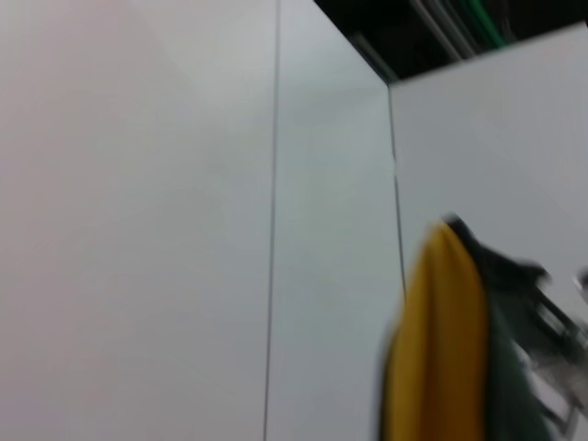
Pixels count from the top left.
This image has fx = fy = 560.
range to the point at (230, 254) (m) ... 0.664
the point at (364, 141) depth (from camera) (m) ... 1.059
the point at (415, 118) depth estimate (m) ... 1.171
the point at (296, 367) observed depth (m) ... 0.725
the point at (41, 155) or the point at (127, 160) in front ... point at (41, 155)
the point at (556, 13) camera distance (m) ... 3.025
